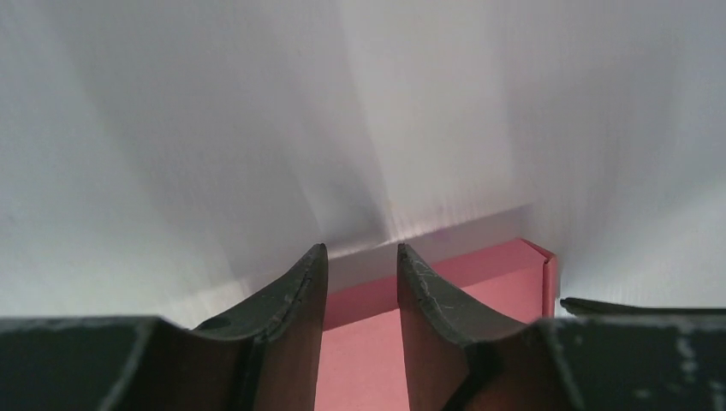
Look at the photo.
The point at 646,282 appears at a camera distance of 21.7 cm.
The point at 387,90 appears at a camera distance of 13.7 cm.
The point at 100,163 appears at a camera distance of 11.7 cm.
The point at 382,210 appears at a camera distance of 15.2 cm.
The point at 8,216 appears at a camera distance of 11.5 cm.
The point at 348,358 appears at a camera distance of 15.4 cm.
